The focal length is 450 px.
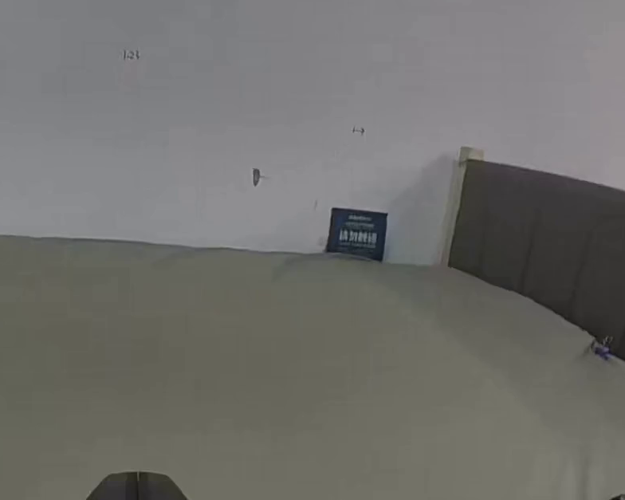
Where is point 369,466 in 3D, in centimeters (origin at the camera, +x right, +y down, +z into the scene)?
(6.4, 19.4, 39.4)

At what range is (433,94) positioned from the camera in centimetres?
129.3

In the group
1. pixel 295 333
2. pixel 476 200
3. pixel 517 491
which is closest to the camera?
pixel 517 491

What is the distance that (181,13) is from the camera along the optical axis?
1005mm

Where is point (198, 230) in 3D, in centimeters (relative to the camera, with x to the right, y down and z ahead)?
(-29.3, -5.3, 114.8)

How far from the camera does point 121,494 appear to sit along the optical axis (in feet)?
0.280

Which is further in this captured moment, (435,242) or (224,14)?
(435,242)

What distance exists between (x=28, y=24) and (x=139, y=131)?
40.2cm

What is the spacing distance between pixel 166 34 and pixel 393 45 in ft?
2.041

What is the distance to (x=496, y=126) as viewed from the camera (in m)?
1.396

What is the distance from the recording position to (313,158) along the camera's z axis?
47.72 inches

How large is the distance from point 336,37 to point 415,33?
0.256 metres

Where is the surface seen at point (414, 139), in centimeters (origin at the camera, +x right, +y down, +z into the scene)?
(30.9, -31.3, 130.3)

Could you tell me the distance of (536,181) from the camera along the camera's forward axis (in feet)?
3.336

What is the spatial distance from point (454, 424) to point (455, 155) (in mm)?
1026

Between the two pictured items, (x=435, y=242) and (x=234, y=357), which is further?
(x=435, y=242)

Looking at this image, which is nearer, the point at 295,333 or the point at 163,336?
the point at 163,336

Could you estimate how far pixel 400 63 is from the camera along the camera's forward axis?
123.8 centimetres

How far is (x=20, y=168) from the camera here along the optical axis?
94.7 cm

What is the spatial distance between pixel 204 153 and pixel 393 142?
0.535 meters

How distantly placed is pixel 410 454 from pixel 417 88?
1.085 metres

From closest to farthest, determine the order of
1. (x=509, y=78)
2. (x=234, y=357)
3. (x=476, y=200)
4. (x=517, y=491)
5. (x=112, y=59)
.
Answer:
(x=517, y=491) < (x=234, y=357) < (x=112, y=59) < (x=476, y=200) < (x=509, y=78)

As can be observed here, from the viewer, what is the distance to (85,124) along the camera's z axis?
98.6 cm
